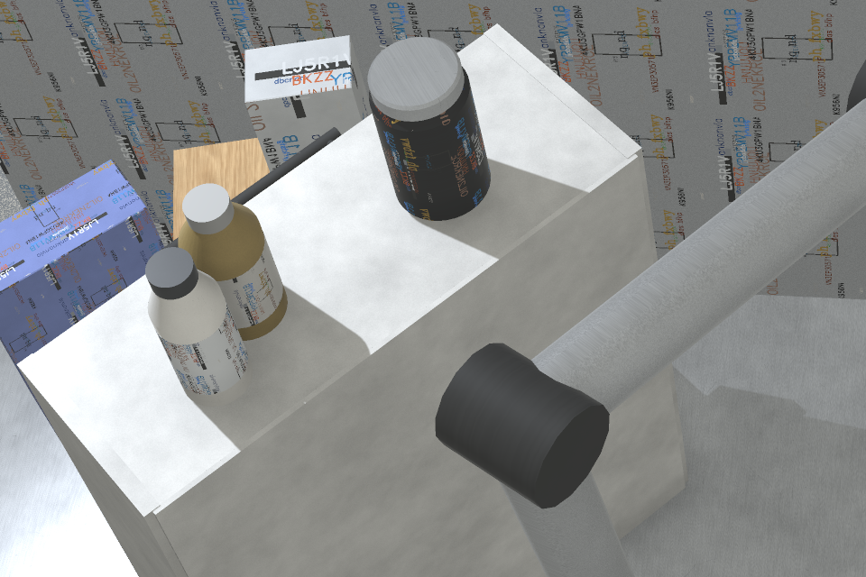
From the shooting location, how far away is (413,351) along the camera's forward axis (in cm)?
151.4

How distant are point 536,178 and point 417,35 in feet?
2.413

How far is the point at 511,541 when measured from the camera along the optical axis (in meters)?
1.771

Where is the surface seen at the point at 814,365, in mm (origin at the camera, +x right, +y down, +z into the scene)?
(324, 66, 1956)

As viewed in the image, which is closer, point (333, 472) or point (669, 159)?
point (333, 472)

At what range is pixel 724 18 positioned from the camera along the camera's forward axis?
7.079 feet

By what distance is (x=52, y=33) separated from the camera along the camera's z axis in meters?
2.348

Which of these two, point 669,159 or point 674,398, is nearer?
point 674,398

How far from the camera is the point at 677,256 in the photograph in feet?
4.039

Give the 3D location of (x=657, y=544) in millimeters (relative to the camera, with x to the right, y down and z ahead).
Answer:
(184, 209, 1884)

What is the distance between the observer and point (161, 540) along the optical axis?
1.472 meters

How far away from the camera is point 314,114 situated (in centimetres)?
200.4

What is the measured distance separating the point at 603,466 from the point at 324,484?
0.318 metres

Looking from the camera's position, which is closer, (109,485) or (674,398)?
(109,485)

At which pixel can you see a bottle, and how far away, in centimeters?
[234, 258], 143.9 centimeters

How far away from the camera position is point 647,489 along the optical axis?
1865 millimetres

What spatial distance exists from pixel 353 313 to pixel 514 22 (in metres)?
0.769

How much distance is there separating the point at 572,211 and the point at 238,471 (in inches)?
11.06
